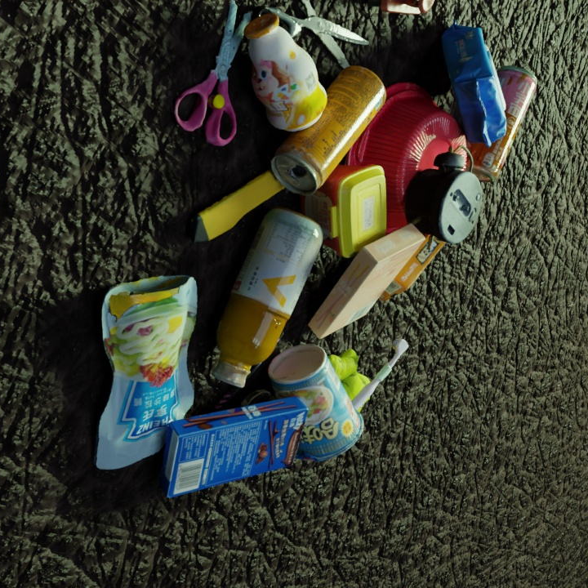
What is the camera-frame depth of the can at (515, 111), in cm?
100.4
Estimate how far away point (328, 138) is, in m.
0.749
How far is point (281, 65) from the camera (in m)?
0.688
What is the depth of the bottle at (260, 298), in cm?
78.4
